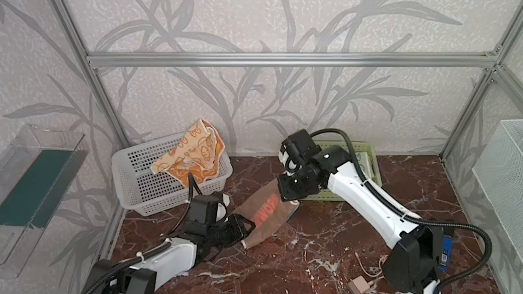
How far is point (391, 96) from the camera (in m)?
1.105
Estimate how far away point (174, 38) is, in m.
0.943
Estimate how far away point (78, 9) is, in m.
0.872
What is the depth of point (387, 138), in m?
1.248
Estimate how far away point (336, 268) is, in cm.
96.2
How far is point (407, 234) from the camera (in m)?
0.555
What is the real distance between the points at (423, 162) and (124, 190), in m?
1.051
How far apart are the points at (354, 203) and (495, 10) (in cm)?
71.6
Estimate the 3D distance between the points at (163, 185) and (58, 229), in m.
0.349
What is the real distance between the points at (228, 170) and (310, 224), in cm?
32.2
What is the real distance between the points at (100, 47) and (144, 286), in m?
0.797
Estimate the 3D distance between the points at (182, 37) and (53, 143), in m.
0.459
